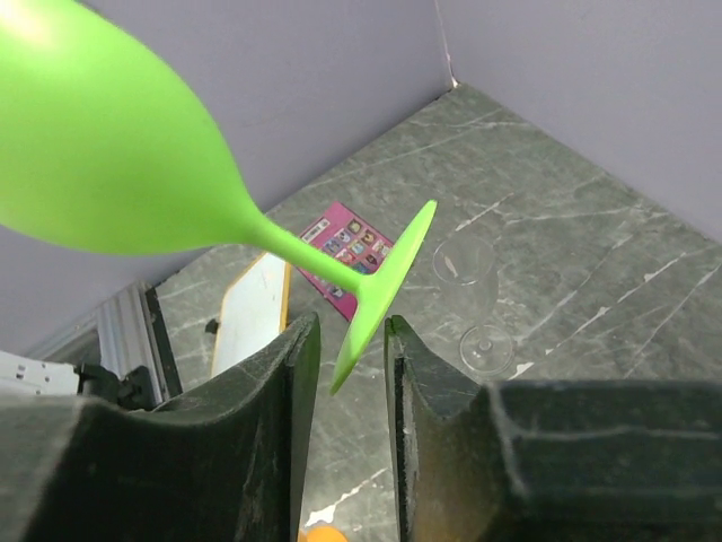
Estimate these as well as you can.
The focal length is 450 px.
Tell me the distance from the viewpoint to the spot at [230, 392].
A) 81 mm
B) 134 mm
A) 81 mm

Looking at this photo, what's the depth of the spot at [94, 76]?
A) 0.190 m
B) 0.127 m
B) 0.127 m

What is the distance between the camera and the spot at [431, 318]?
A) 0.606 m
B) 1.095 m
A) 0.606 m

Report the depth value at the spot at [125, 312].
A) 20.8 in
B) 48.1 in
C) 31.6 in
C) 31.6 in

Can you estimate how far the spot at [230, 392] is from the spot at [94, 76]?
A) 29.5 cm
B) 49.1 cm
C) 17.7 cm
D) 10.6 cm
D) 10.6 cm

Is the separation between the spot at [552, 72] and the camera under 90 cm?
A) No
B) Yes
B) Yes

